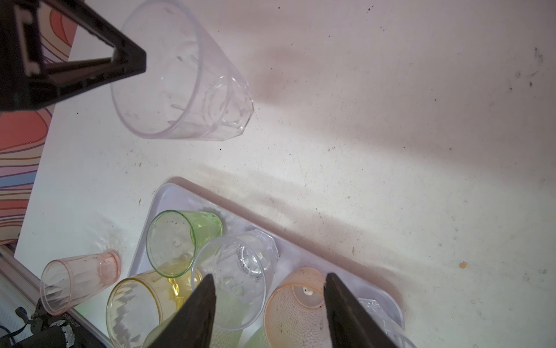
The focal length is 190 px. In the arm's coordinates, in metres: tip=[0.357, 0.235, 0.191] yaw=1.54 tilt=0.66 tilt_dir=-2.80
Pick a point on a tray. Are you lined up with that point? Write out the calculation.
Tray: pixel (303, 251)
Going straight down, the gripper lands at: (306, 233)
Gap right in the picture: about -0.003 m
Gap up in the picture: about -0.021 m
Picture right, in the arm's axes = (cos(yaw), sin(yaw)) = (cos(1.54), sin(1.54)) = (0.031, 1.000)
Picture up, in the arm's axes = (-sin(yaw), cos(yaw)) = (-1.000, 0.031)
Move = gap right * picture right + gap up * picture up = -0.003 * (0.031, 1.000) + (-0.021) * (-1.000, 0.031) = (0.021, -0.004) m
Goal = tip + move = (0.357, 0.235) + (0.021, -0.004) = (0.378, 0.231) m
Distance to move = sqrt(0.021^2 + (-0.004)^2) = 0.021 m
Lined up (within 0.02 m)? 0.021 >= 0.02, so no
